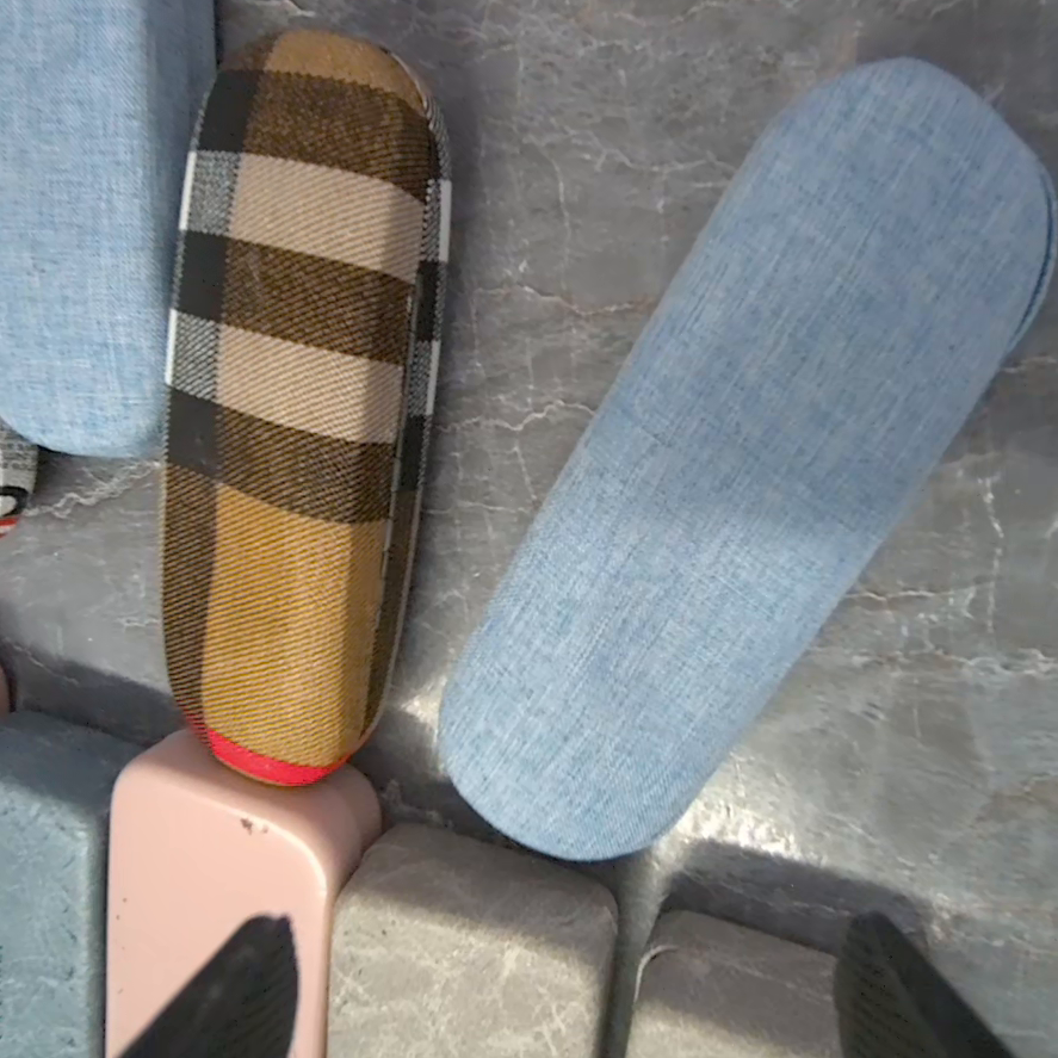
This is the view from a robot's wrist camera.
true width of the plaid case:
5.8cm
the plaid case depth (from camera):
15.8cm
